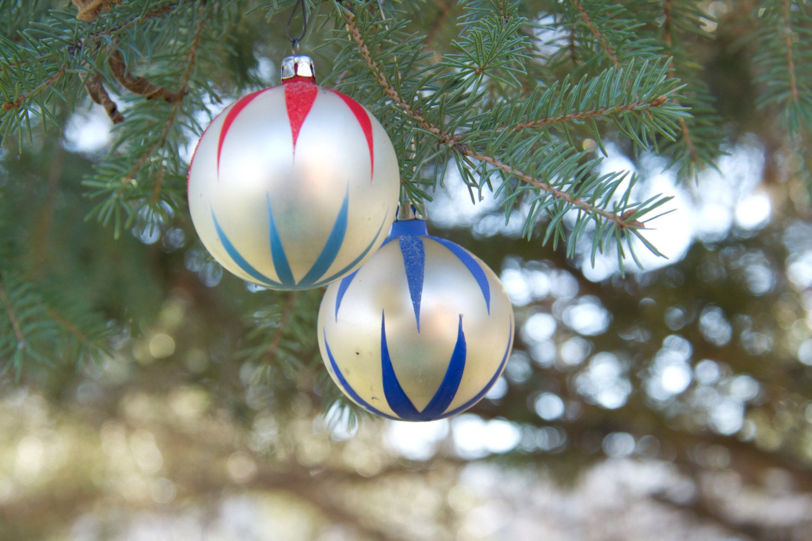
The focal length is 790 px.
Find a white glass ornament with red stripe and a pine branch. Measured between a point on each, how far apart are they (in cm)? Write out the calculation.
White glass ornament with red stripe: at (294, 183), depth ≈ 22.1 cm
Pine branch: at (590, 113), depth ≈ 25.5 cm
Difference across the image ≈ 9.5 cm
Depth difference = 25.5 - 22.1 = 3.4 cm
Distance = √(difference across the image² + depth difference²) = √(9.5² + 3.4²) = 10.1 cm
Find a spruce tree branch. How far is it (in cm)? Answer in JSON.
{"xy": [466, 147], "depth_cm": 25.5}
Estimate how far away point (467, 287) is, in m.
0.28
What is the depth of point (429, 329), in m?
0.28
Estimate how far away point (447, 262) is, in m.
0.28
